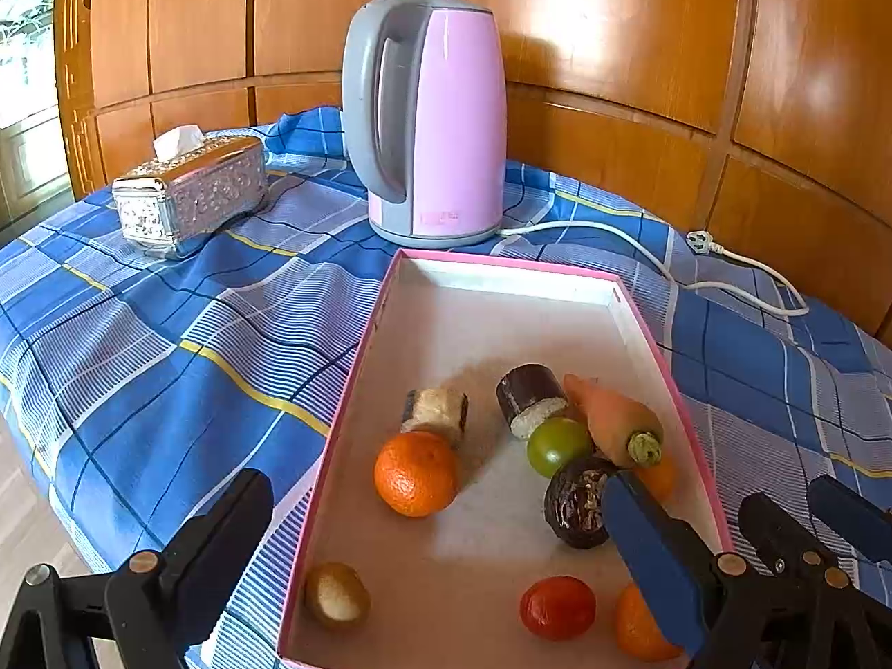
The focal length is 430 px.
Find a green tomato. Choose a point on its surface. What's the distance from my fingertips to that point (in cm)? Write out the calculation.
Where the fingertips would meet: at (435, 462), depth ≈ 13.1 cm
Green tomato: at (556, 447), depth ≈ 19.5 cm
Forward = object depth - fingertip depth = 19.5 - 13.1 = 6.4 cm
Right of the fingertips ≈ 5.8 cm
Down from the fingertips ≈ 1.1 cm
Straight-line distance = sqrt(forward^2 + right^2 + down^2) = sqrt(6.4^2 + 5.8^2 + 1.1^2) = 8.7 cm
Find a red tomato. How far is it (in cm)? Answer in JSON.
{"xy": [556, 608], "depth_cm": 13.8}
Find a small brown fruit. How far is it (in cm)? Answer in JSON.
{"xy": [339, 594], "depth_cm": 13.6}
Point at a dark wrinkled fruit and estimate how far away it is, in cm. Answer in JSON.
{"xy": [578, 511], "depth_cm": 16.9}
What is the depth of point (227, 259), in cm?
38.9
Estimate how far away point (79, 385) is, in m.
0.236
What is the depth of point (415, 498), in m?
0.172
